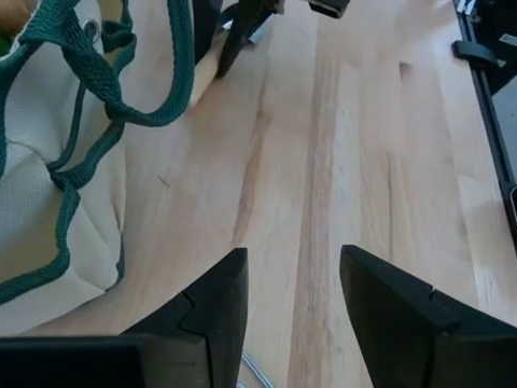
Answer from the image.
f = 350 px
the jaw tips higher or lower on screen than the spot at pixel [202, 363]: Higher
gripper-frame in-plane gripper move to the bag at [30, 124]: Left 79mm, then up 41mm
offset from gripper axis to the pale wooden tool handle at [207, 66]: Left 54mm, then up 59mm
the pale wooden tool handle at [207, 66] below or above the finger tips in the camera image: Above
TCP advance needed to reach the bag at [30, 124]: 8mm
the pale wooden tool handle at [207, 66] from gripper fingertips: 229mm
